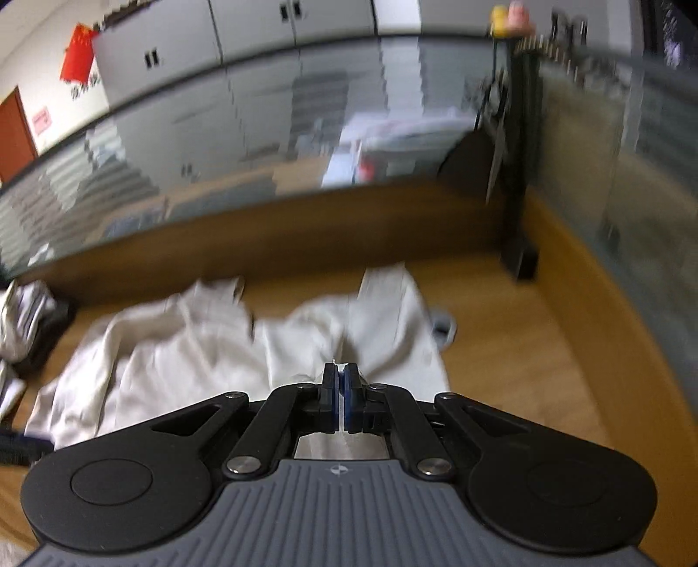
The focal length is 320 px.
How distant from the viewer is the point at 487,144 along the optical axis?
0.354m

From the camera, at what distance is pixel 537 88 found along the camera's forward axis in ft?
0.944

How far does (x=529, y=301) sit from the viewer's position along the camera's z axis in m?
0.372

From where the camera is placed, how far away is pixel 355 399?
0.098 metres

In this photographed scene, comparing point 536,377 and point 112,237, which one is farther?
point 112,237

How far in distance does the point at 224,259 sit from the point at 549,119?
476mm

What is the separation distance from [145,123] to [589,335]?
0.592 metres

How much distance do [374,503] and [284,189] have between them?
1.322ft

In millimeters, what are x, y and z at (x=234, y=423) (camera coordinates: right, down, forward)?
(-30, 33, 75)

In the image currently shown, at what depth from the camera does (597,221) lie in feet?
0.821

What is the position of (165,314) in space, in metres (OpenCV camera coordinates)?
(-0.269, 0.026, 0.419)

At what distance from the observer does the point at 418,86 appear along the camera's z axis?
0.321 metres

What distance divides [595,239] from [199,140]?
0.475m

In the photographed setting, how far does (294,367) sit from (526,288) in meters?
0.312

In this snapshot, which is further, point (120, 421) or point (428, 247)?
point (428, 247)

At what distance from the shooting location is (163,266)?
445 millimetres

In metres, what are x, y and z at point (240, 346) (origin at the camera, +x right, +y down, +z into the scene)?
(-0.126, 0.057, 0.357)

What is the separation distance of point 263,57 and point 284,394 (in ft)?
1.237

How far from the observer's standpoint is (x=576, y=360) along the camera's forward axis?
296 millimetres

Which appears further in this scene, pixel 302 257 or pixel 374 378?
pixel 302 257

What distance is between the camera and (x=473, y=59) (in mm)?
291
